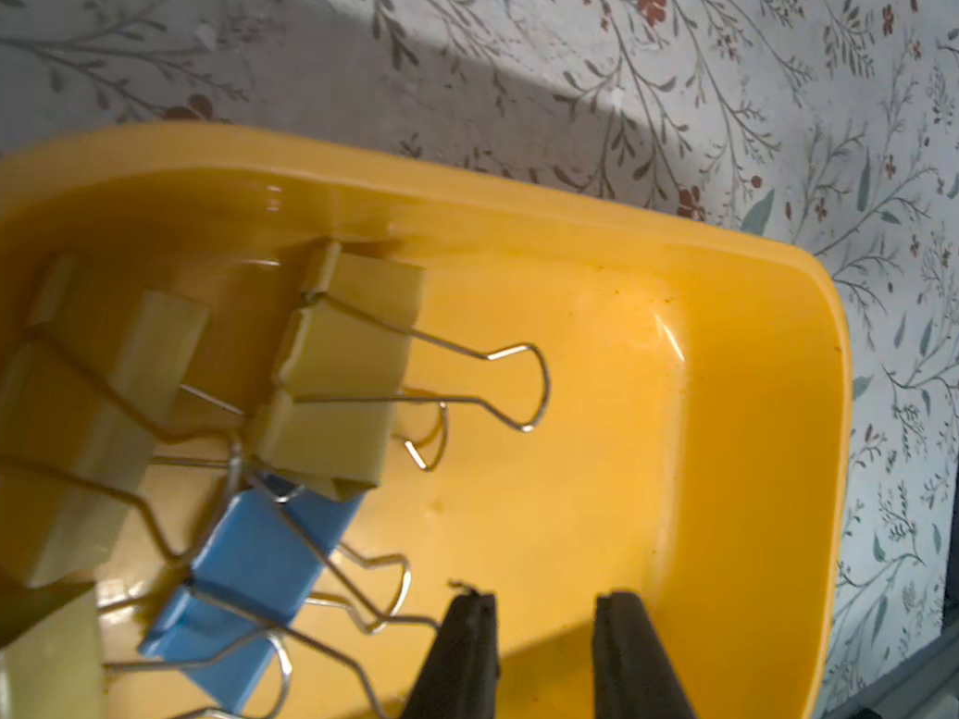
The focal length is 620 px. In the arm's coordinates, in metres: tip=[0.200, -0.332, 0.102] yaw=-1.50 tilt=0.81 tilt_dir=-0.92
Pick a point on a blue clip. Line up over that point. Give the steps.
Blue clip: pixel (256, 564)
Going straight down, the gripper lands at: (359, 498)
Gap right in the picture ≈ -0.021 m
Gap up in the picture ≈ -0.011 m
Picture right, in the arm's axes = (cos(yaw), sin(yaw)) = (cos(-1.50), sin(-1.50)) = (0.071, -0.997)
Picture up, in the arm's axes = (-sin(yaw), cos(yaw)) = (0.997, 0.071)
Move = gap right × picture right + gap up × picture up = -0.021 × (0.071, -0.997) + (-0.011) × (0.997, 0.071) = (-0.012, 0.020) m
Goal = tip + move = (0.200, -0.332) + (-0.012, 0.020) = (0.188, -0.312) m
Distance to move = √((-0.012)² + 0.020²) = 0.023 m
Lined up already (within 0.02 m)? 0.023 ≥ 0.02, so no
